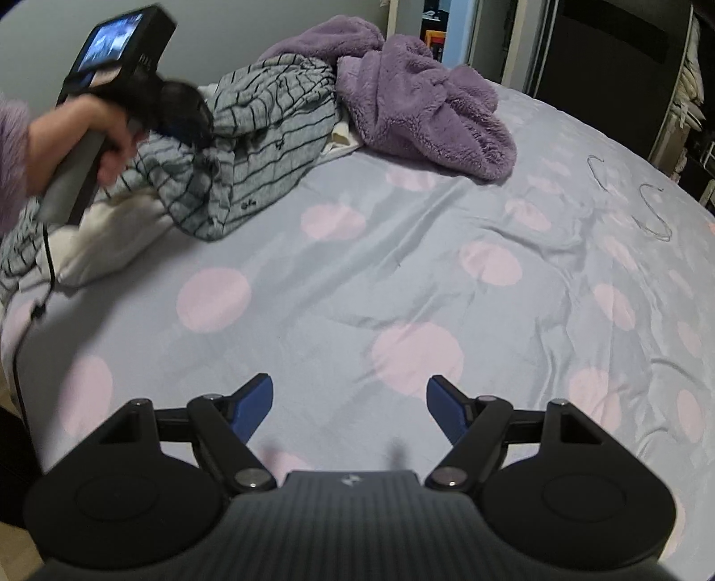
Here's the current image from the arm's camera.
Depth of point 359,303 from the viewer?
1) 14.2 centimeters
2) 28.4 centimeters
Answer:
2)
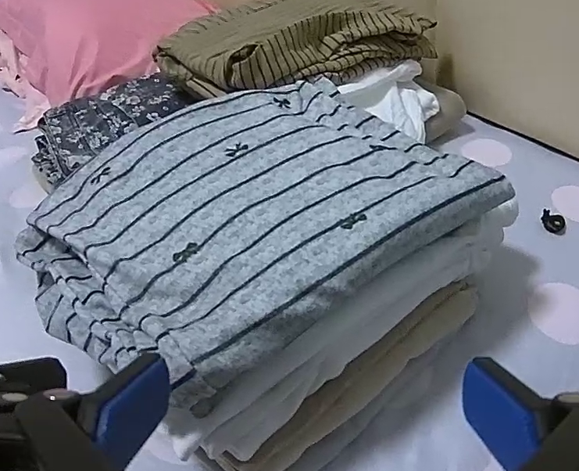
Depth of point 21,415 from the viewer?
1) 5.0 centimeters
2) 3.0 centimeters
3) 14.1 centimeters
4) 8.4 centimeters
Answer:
4)
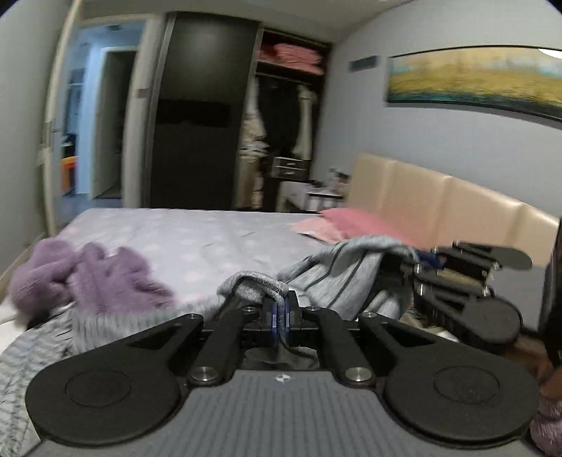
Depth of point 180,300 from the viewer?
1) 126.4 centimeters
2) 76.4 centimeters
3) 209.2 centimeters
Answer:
2)
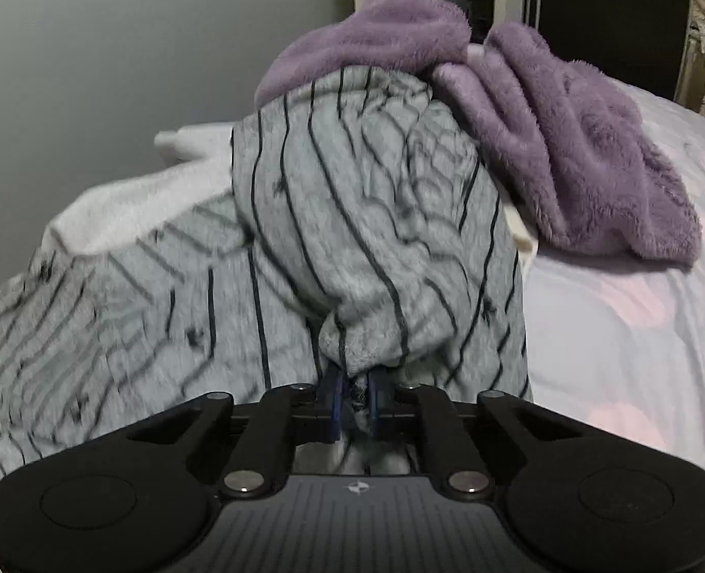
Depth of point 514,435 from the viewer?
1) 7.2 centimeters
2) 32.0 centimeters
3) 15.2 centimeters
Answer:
1)
